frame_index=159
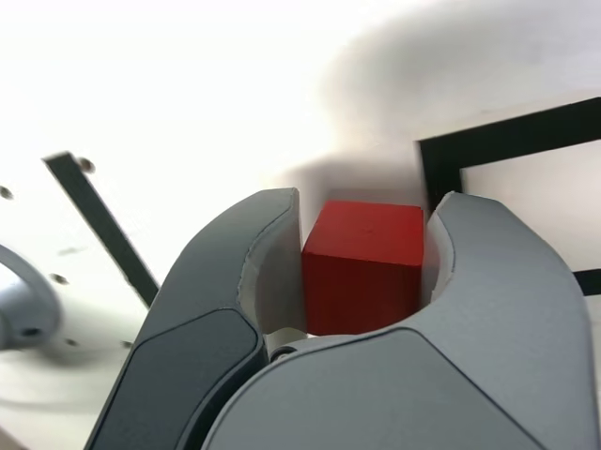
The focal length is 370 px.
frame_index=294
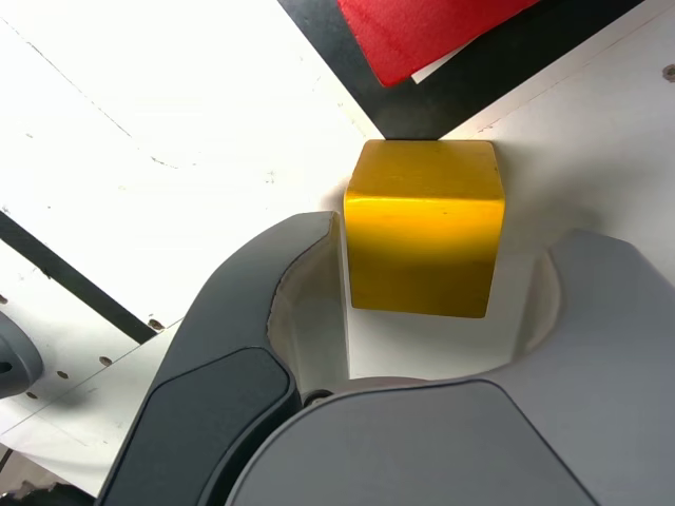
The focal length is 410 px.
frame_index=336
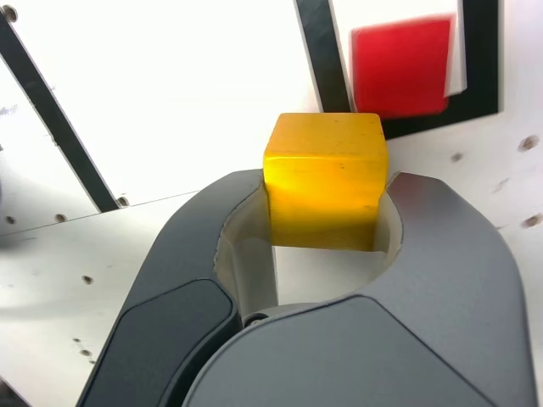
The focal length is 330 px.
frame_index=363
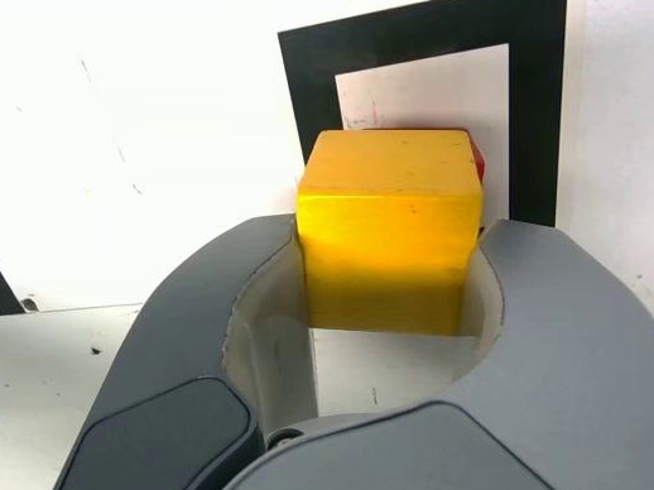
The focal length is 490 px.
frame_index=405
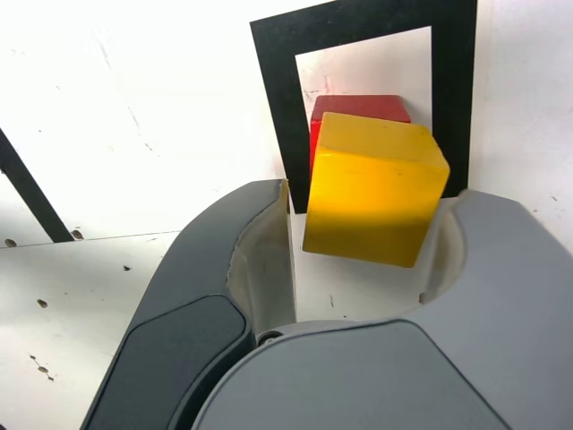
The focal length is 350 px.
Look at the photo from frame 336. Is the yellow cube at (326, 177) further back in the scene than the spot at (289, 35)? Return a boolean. False
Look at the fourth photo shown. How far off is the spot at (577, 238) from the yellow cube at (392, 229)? 13.5 cm
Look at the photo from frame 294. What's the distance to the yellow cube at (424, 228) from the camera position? 10.5 cm
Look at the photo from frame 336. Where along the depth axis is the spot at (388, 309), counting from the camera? 6.0 cm
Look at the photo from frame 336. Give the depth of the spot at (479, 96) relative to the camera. 18.5 cm
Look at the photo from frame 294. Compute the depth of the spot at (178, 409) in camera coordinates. 6.6 cm
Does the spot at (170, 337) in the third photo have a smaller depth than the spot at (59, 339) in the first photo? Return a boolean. True
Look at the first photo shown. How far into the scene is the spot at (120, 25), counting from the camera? 15.6 cm
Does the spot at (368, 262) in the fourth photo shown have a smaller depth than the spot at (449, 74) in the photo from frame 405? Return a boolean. True
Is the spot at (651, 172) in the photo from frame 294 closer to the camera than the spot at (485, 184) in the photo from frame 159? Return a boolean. True
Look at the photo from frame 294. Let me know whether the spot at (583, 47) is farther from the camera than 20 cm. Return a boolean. False
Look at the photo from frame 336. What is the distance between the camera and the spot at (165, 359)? 6.1 cm
